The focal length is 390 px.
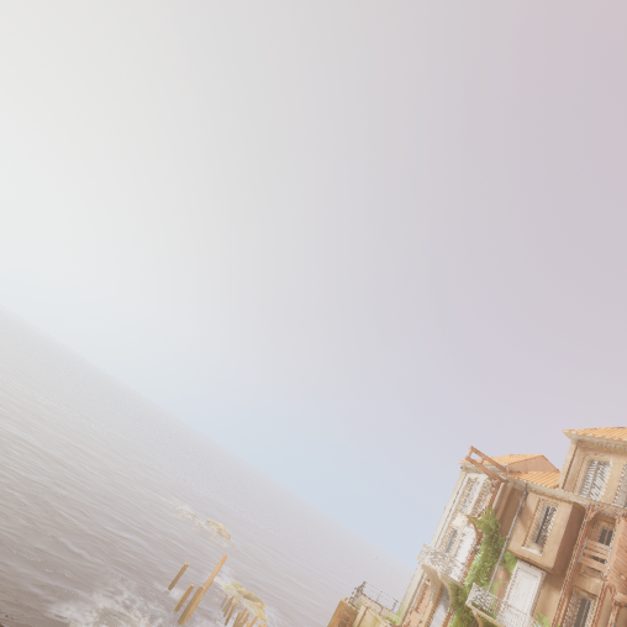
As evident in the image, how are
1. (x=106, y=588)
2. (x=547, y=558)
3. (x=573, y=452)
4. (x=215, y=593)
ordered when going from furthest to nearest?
(x=215, y=593)
(x=106, y=588)
(x=573, y=452)
(x=547, y=558)

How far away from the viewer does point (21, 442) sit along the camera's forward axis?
4823 centimetres

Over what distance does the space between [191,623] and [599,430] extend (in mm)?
33591

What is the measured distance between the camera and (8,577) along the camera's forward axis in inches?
881

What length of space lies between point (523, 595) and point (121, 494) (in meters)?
50.9

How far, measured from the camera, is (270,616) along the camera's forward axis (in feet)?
140

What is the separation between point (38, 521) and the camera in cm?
3123

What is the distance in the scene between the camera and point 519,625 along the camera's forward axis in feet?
67.4

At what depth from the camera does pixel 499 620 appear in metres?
21.3

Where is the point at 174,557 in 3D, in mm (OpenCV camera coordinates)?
(-15579, 27486, 42168)

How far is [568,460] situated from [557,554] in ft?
19.0

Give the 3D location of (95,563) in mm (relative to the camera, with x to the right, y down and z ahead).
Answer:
(-17571, 20263, 30229)

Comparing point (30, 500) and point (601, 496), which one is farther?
point (30, 500)

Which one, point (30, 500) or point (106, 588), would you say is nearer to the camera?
point (106, 588)

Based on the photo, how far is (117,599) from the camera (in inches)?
1069

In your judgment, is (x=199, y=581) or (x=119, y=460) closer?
(x=199, y=581)

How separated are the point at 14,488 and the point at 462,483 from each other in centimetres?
3936

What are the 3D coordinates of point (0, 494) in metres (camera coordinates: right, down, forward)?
(-26.23, 15.29, 31.78)

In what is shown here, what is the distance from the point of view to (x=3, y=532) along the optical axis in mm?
26556

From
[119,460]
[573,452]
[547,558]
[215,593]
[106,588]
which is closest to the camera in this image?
[547,558]

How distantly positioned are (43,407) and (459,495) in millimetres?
81334

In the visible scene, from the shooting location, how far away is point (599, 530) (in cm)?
2127

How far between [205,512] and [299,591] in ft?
81.7
